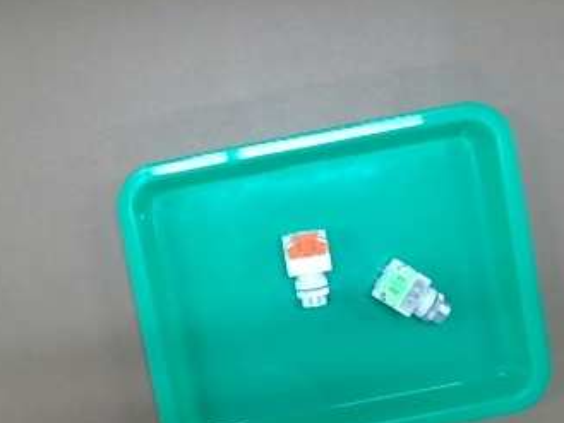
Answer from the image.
Question: The spot at pixel [9, 214] is how far from the camera (millimetres)? Reply in plain English.
Answer: 570mm, roughly.

Question: How long would a straight line from the spot at pixel [434, 264] to the green tray located at [203, 403] be (millimetres)? Reply in plain English.
Answer: Just about 237mm.

Question: The spot at pixel [52, 341] is how far from the camera (millimetres)? Reply in plain English.
Answer: Approximately 573mm.

